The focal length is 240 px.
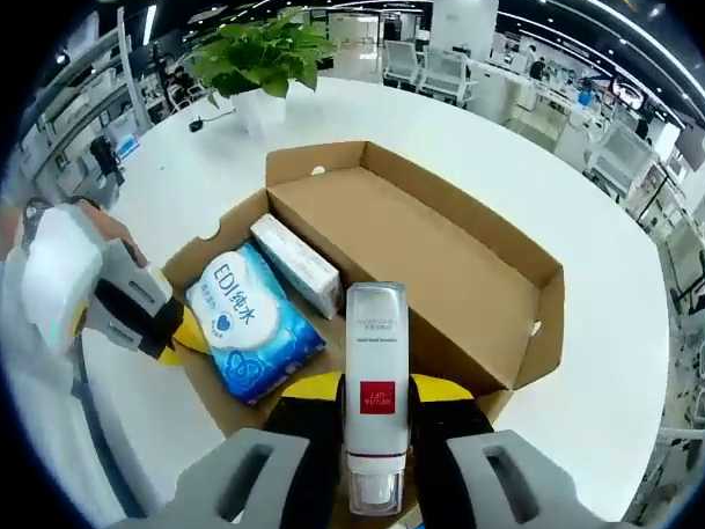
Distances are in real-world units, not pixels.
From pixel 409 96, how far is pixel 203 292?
86.1 centimetres

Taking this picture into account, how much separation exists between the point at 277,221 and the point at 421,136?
422 millimetres

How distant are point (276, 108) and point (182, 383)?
24.53 inches

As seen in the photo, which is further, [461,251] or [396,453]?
[461,251]

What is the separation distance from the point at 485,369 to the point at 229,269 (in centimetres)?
23.4

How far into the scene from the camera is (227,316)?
19.1 cm

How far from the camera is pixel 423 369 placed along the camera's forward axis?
7.72 inches

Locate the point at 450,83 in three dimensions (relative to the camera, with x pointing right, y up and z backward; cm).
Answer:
(99.0, 190.7, -189.1)

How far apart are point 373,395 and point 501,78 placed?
3049 mm

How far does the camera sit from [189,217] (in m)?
0.366

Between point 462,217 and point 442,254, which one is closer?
point 442,254

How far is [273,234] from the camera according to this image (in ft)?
0.783

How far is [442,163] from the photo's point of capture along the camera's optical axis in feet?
1.379

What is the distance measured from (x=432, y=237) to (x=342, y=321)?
0.412 feet

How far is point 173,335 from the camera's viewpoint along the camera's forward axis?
0.503ft

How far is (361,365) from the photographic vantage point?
3.95 inches

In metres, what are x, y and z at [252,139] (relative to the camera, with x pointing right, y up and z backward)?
(-0.255, 0.314, -0.523)

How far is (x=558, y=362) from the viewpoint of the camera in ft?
0.320

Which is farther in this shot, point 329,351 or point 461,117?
point 461,117

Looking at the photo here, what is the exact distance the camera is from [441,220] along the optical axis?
0.869 feet

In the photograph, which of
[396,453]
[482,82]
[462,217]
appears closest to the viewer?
[396,453]

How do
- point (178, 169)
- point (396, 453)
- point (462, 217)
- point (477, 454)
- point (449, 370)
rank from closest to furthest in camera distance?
1. point (477, 454)
2. point (396, 453)
3. point (449, 370)
4. point (462, 217)
5. point (178, 169)

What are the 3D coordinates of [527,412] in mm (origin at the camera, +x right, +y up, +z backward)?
(183, -159, -174)
